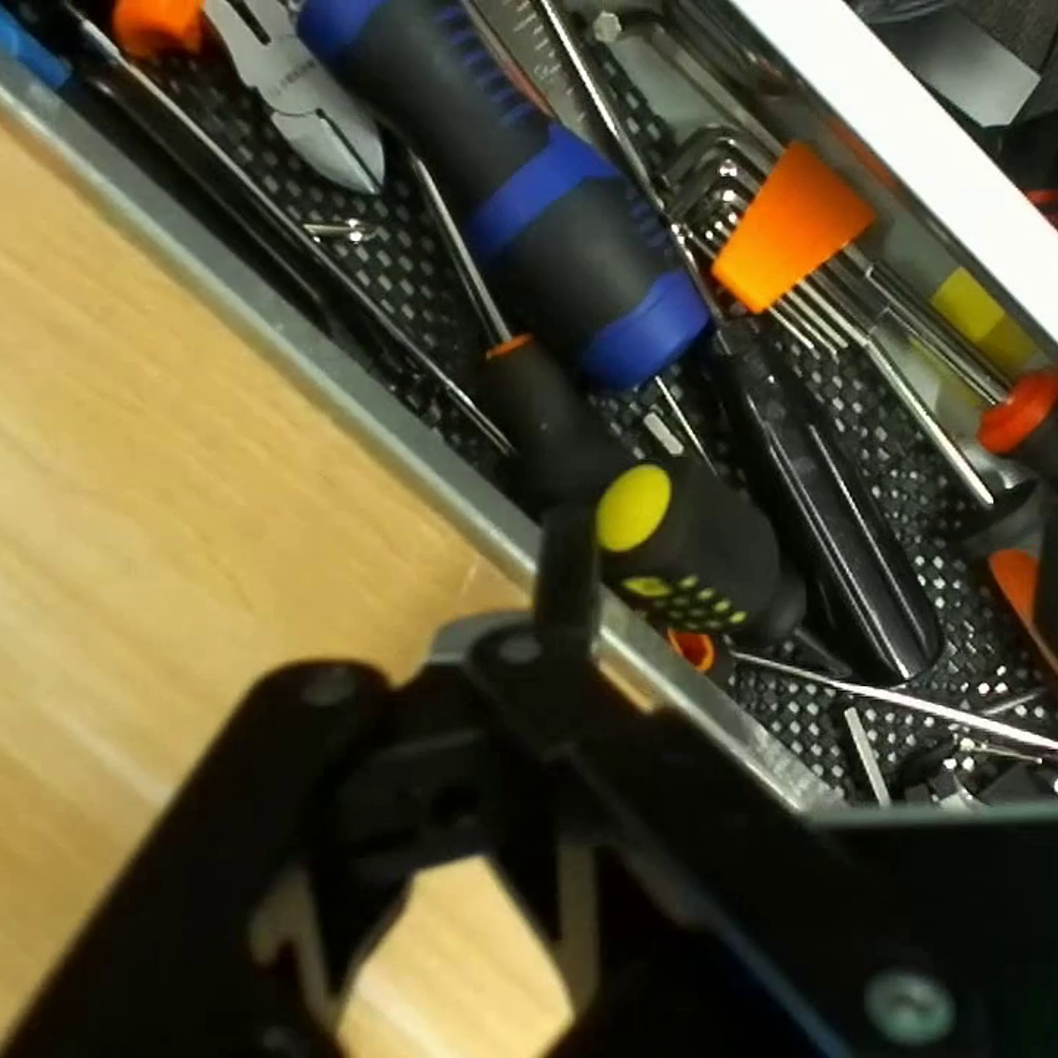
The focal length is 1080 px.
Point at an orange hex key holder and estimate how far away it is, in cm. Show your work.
Pixel: (795, 227)
Opposite edges: (750, 200), (817, 268)
Size in the image = √((817 - 750)² + (268 - 200)²) = 95 px
True size ≈ 3.1 cm
Depth = focal length · true size / size in the image = 1080 · 3.1 / 95 = 35.2 cm
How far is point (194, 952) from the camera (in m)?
0.076
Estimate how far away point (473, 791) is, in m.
0.107
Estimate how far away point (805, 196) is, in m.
0.349
